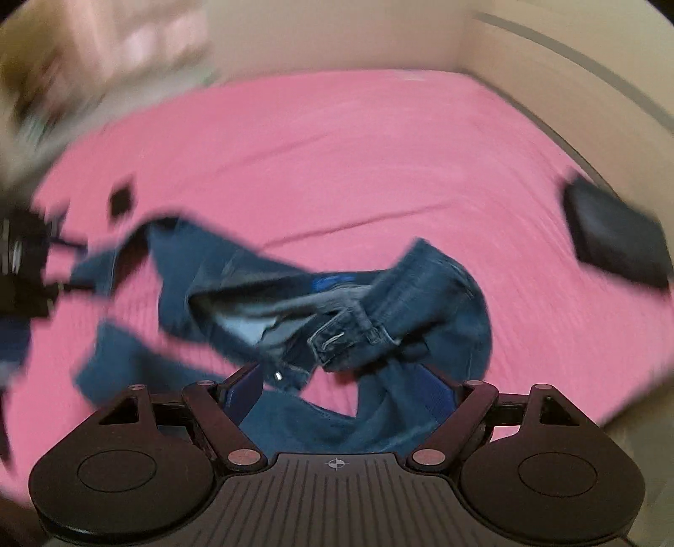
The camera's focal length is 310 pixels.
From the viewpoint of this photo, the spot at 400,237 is 51.8 cm away.
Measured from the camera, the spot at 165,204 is 59.9 cm away.
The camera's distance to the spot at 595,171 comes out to 71.2 cm.
